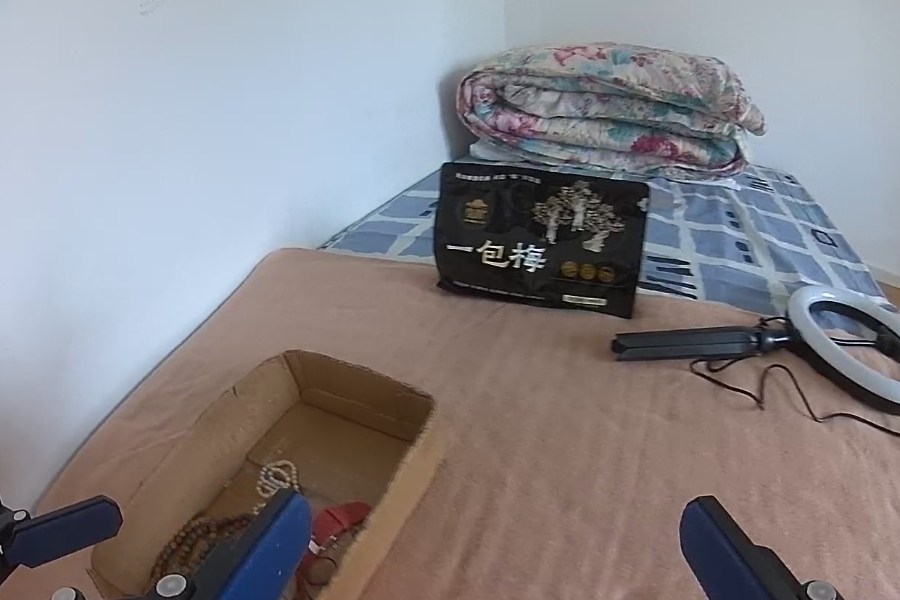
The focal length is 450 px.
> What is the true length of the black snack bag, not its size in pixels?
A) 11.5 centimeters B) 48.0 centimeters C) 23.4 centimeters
C)
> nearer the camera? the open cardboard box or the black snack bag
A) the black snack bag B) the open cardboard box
B)
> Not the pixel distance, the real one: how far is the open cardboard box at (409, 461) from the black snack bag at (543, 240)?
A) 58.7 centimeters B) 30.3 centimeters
B)
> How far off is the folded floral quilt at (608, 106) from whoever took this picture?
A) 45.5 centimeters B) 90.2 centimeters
B)
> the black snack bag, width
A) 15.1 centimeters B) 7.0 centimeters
A)
